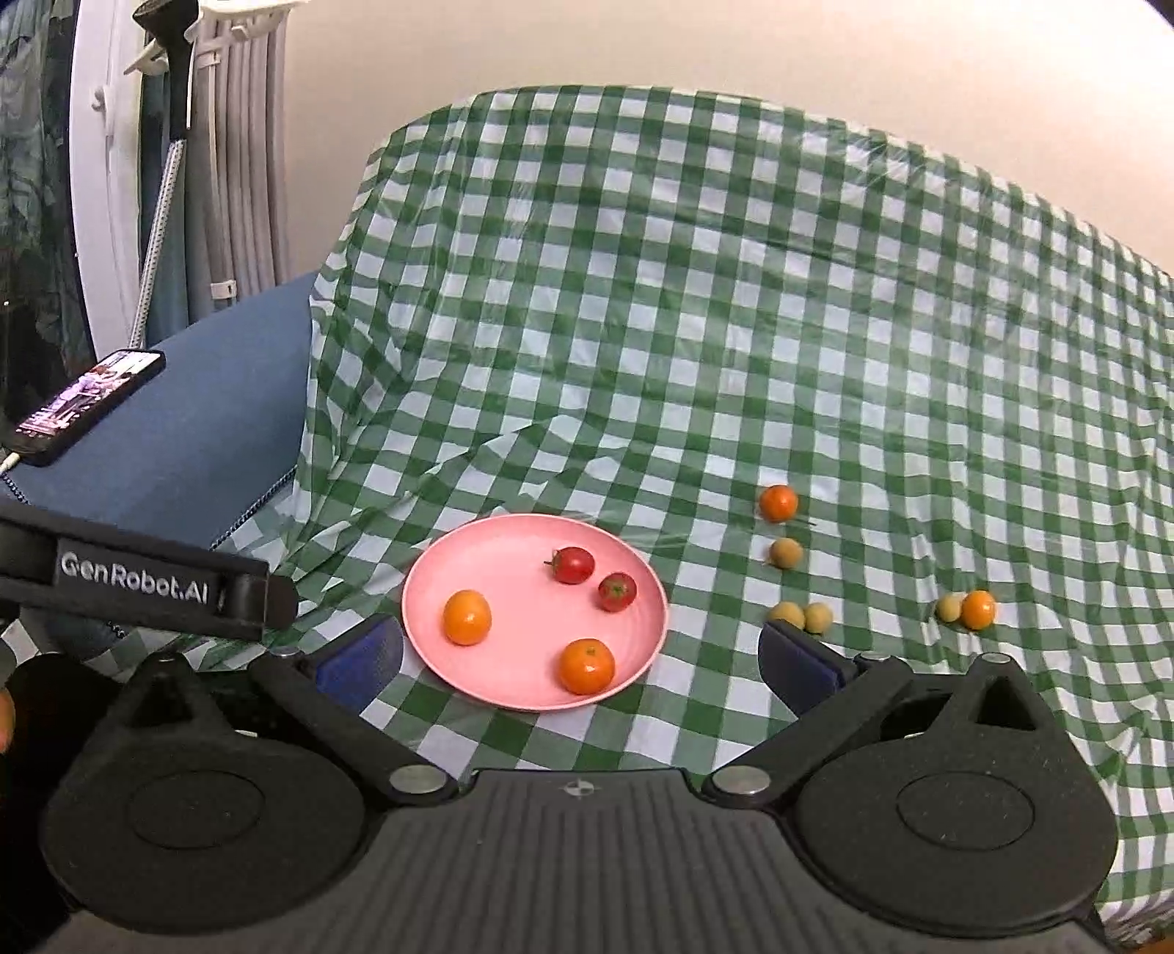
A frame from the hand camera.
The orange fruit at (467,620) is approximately 34 millimetres in width.
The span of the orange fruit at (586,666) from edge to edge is 38 millimetres.
